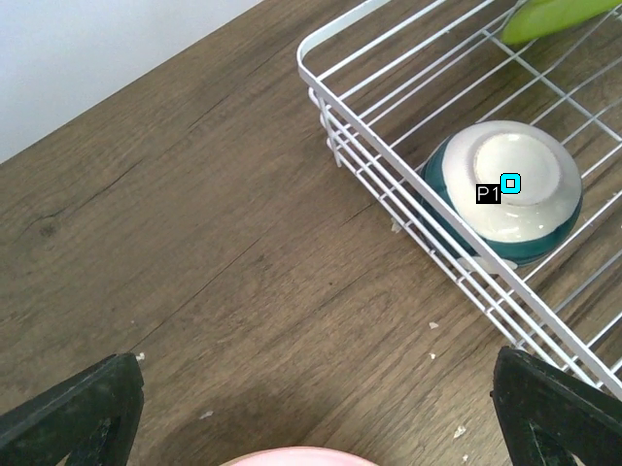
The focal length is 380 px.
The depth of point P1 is 24.5 centimetres.
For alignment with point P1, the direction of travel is right.
